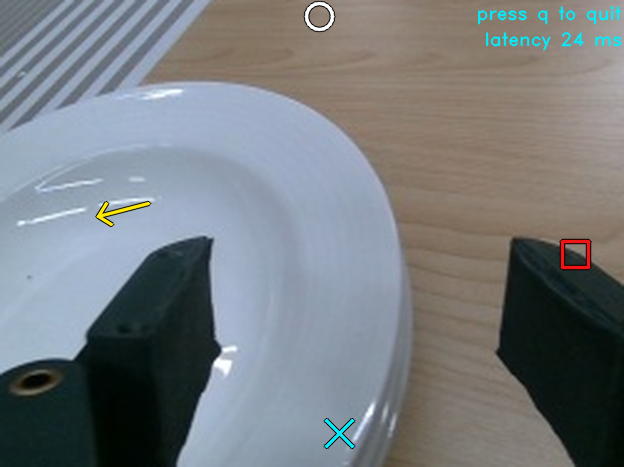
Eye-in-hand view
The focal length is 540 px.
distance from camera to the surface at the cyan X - 12 cm
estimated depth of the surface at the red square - 9 cm
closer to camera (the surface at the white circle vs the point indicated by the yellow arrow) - the point indicated by the yellow arrow
